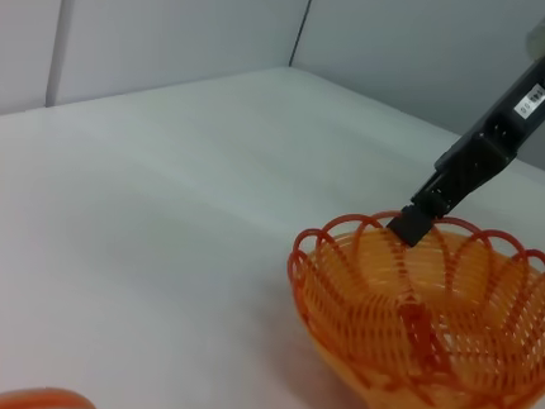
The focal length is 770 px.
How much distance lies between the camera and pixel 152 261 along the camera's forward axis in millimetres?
433

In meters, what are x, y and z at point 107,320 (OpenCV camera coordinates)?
(-0.079, 0.056, 0.372)

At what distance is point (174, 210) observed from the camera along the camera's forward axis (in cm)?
49.4

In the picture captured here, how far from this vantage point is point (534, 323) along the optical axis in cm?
41.1

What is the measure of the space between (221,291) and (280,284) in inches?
1.64

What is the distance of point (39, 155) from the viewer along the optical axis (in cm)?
51.3

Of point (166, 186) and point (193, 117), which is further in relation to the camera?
point (193, 117)

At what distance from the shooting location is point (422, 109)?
89.0 centimetres

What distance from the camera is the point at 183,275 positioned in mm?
428

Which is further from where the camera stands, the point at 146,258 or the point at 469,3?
the point at 469,3

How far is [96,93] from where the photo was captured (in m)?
0.634

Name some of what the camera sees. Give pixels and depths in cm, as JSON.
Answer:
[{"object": "basket", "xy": [441, 339], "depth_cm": 40.9}]

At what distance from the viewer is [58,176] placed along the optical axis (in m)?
0.492

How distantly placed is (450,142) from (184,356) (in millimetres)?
528

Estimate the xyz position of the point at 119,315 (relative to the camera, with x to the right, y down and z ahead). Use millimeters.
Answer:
(-74, 54, 380)

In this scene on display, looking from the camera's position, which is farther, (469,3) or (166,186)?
(469,3)

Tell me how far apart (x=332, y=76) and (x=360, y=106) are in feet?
0.286
